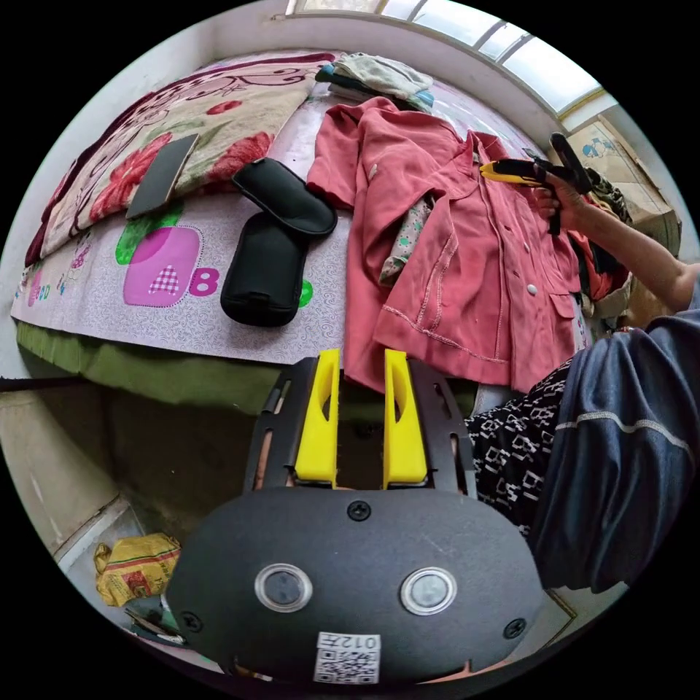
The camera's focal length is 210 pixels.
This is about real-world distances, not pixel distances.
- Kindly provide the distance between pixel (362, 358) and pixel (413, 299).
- 86 millimeters
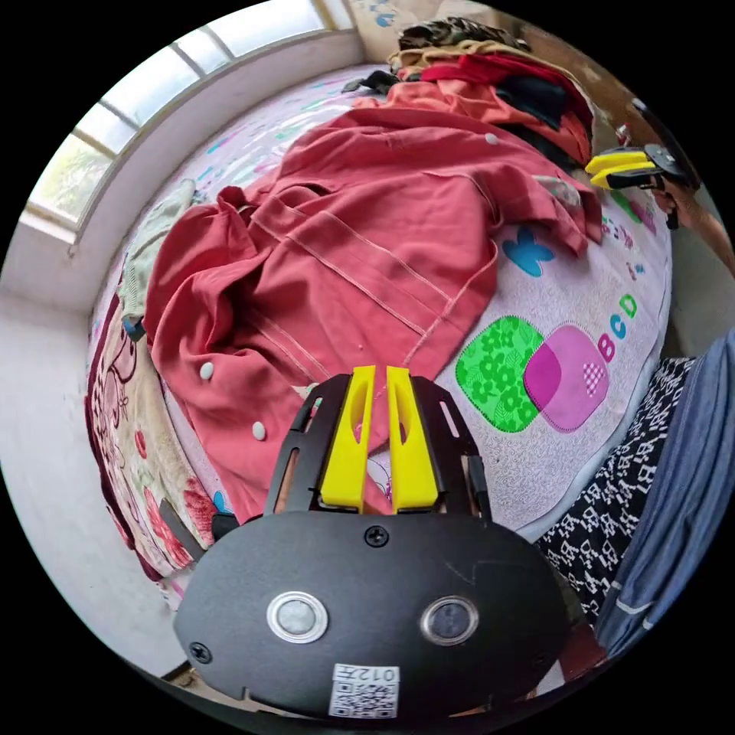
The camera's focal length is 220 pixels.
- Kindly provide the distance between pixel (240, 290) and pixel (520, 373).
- 396 millimeters
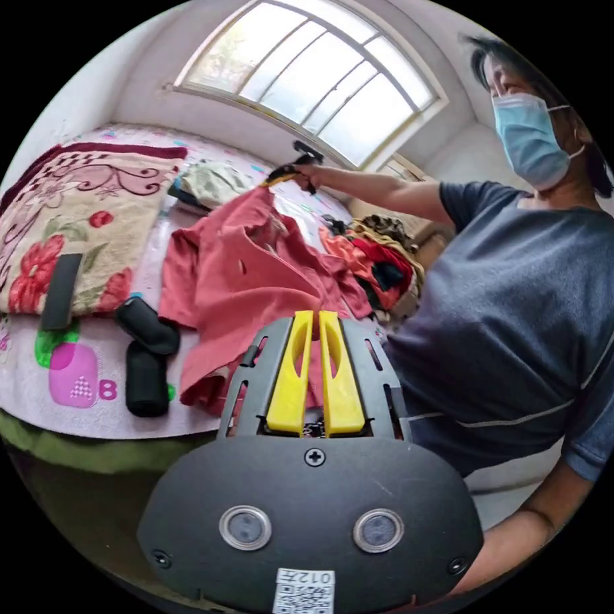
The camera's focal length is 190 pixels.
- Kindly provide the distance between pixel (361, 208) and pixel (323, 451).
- 2447 millimeters
